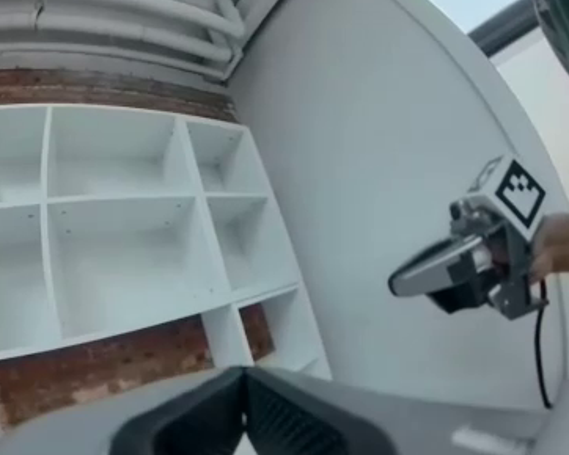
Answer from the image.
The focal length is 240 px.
What is the true 3D distance from the surface at 422,141 to the surface at 91,386? I need it in centimetres. Number only.
140.9
Seen from the camera, which is farther off, the surface at 76,129 or the surface at 440,358?
surface at 440,358
Compute the depth of the surface at 326,363 in camera coordinates. I need it in centimetres. Number only.
76.5
